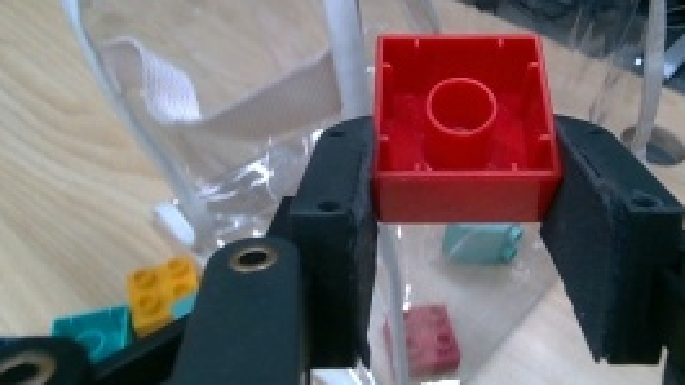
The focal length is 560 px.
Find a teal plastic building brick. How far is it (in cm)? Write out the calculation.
Pixel: (482, 244)
Edges: (443, 242), (518, 242)
Apparent span = 518 - 443 = 75 px
Real span ≈ 4.4 cm
Depth = focal length * real span / apparent span = 560 * 4.4 / 75 = 32.9 cm
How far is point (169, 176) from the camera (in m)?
0.277
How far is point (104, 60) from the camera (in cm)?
26.7
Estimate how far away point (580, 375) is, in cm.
27.8
